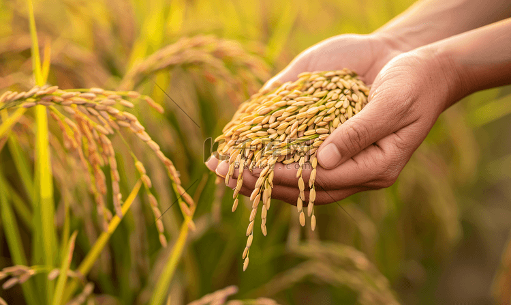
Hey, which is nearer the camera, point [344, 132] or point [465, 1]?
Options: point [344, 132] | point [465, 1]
point [344, 132]
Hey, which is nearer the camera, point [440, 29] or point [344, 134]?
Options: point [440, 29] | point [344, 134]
point [344, 134]
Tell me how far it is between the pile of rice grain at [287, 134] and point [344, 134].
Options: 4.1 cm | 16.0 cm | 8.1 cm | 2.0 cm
4.1 cm
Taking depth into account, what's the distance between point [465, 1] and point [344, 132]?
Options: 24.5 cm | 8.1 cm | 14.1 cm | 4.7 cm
24.5 cm
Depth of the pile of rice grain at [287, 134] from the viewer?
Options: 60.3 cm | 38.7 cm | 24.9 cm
24.9 cm
